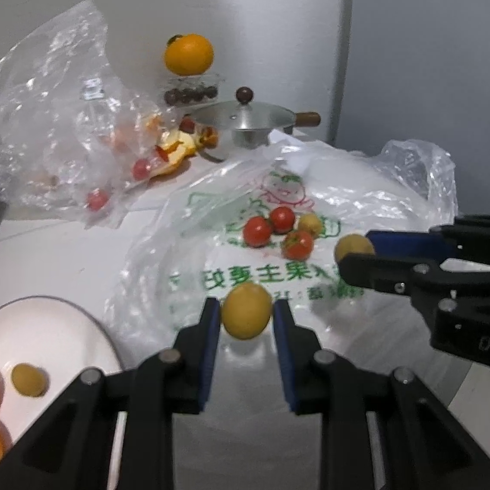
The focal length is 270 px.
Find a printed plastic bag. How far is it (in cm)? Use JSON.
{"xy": [60, 138], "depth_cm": 23.4}
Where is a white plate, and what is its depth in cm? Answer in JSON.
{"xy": [46, 333], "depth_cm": 15.4}
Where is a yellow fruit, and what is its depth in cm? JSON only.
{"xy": [247, 305], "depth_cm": 11.4}
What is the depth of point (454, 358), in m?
0.16
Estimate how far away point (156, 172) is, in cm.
33.1
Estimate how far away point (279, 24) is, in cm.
54.0
